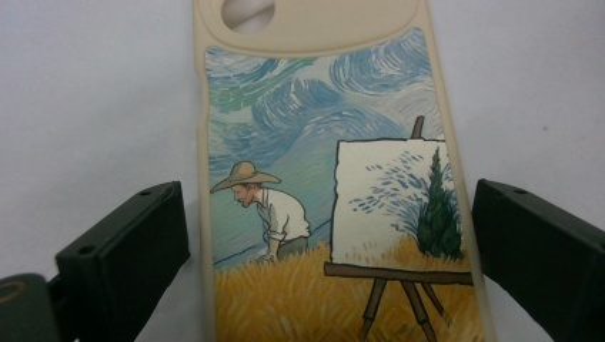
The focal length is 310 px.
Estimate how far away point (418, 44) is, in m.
0.106
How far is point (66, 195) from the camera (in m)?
0.104
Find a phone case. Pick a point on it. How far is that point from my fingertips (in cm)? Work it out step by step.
Where the fingertips would meet: pixel (328, 191), depth ≈ 11.4 cm
Phone case: pixel (341, 258), depth ≈ 8.9 cm
Forward = object depth − fingertip depth = 8.9 − 11.4 = -2.5 cm
Right of the fingertips ≈ 0.2 cm
Down from the fingertips ≈ 1.8 cm
Distance = √(forward² + right² + down²) = √((-2.5)² + 0.2² + 1.8²) = 3.1 cm
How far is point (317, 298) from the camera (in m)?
0.087
